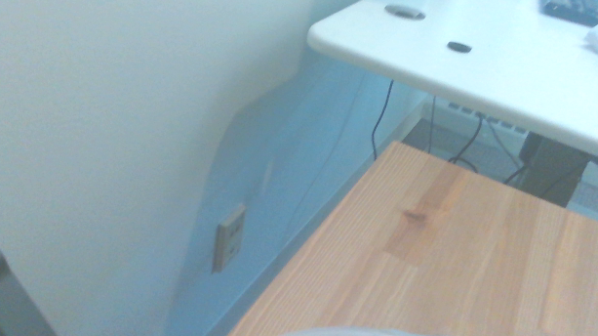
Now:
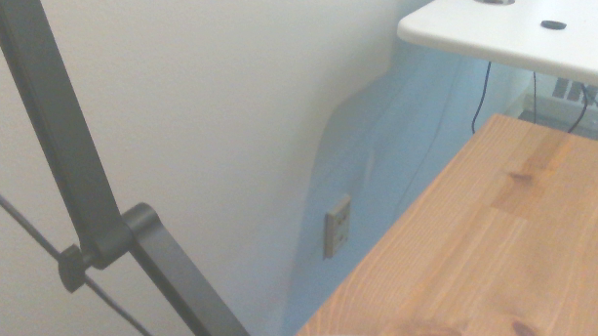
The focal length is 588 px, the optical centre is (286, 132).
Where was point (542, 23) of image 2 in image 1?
[449, 44]
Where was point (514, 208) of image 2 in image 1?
[406, 253]
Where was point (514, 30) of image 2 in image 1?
[421, 49]
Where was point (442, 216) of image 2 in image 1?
[333, 260]
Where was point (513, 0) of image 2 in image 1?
[423, 15]
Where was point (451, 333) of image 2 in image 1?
out of view
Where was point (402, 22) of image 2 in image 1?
[313, 29]
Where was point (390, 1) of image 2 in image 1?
[303, 3]
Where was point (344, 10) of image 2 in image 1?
[254, 10]
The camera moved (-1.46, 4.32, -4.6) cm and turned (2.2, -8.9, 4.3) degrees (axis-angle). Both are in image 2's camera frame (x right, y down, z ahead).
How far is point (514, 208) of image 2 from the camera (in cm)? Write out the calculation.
Same point in image 1: (406, 253)
Lens distortion: small
Without the rotation = (406, 253) rotated by (-2.2, 8.9, -4.3) degrees = (517, 270)
Shift in y = 270 - 208 = 62 px
Pixels from centre = 270 - 132 = 138 px
Depth = (focal length × move down - pixels from centre × move ahead) / shift = (588 × 4.32 - 138 × (-4.6)) / 62 = (2540.16 - (-634.8)) / 62 = 3174.96 / 62 = 51.2 cm
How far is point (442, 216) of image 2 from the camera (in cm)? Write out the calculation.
Same point in image 1: (333, 260)
Lens distortion: small
Without the rotation = (333, 260) rotated by (-2.2, 8.9, -4.3) degrees = (438, 280)
Shift in y = 280 - 216 = 64 px
Pixels from centre = 280 - 132 = 148 px
Depth = (focal length × move down - pixels from centre × move ahead) / shift = (588 × 4.32 - 148 × (-4.6)) / 64 = (2540.16 - (-680.8)) / 64 = 3220.96 / 64 = 50.3 cm
